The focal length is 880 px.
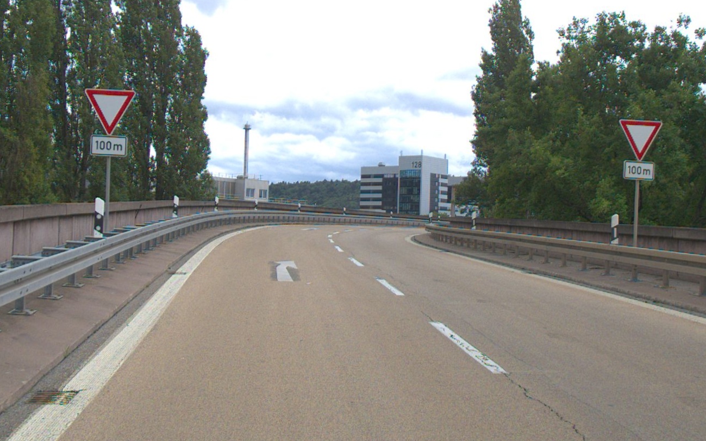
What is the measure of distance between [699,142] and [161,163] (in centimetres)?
3969

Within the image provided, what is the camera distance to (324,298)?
42.2 ft

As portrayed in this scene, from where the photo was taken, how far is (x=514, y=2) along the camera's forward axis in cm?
5468

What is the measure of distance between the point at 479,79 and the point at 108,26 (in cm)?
2296

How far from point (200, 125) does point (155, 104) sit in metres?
3.33

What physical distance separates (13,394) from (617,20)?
26.4 m

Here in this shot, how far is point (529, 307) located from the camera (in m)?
12.4

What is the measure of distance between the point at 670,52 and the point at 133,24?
125ft

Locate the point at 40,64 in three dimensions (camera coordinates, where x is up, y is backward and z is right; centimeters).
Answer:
(741, -4344, -1560)

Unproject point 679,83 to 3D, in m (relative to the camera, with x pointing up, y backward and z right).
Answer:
(4.39, -29.44, 10.97)

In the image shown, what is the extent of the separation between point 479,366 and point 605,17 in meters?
23.4

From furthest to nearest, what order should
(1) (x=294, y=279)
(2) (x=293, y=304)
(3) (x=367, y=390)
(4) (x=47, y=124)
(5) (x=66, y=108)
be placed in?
(5) (x=66, y=108) → (4) (x=47, y=124) → (1) (x=294, y=279) → (2) (x=293, y=304) → (3) (x=367, y=390)

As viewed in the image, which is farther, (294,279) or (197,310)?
(294,279)

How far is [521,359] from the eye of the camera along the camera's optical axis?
846 centimetres

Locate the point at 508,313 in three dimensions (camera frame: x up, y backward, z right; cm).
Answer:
(-118, -1173, 206)

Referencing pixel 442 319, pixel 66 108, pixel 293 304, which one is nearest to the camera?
pixel 442 319

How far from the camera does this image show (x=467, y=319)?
1107 centimetres

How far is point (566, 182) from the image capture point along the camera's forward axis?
2646 cm

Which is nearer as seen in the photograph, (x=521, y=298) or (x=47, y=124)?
(x=521, y=298)

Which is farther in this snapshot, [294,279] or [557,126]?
[557,126]

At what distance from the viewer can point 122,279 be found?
13678 millimetres

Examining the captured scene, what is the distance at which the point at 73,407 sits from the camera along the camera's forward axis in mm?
6267

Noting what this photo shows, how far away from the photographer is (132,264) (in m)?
15.4
